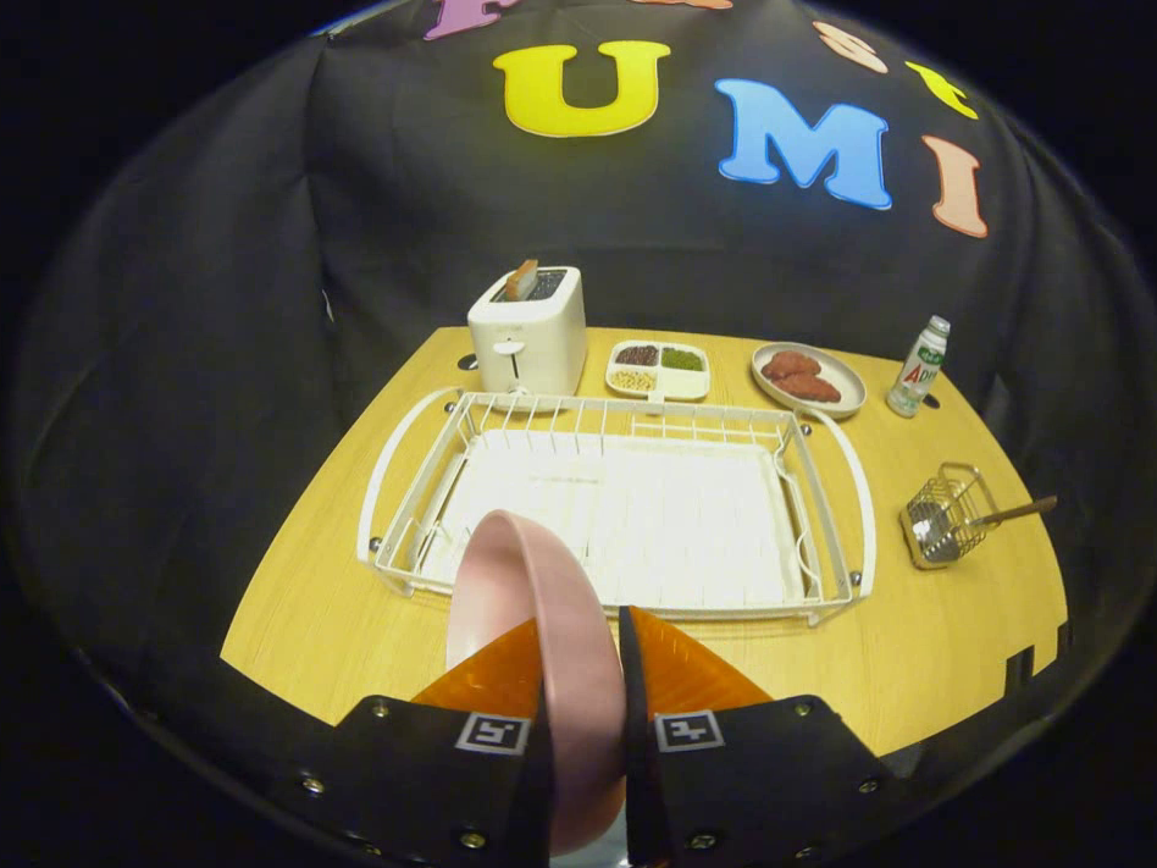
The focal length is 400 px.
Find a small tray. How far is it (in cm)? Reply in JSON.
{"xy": [676, 382], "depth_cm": 58.2}
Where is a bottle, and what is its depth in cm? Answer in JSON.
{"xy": [925, 358], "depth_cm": 45.9}
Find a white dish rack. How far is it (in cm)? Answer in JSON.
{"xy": [670, 486], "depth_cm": 43.3}
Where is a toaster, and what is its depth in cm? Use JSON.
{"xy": [530, 327], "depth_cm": 43.3}
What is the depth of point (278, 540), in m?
0.368
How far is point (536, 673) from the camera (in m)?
0.093
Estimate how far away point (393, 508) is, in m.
0.413
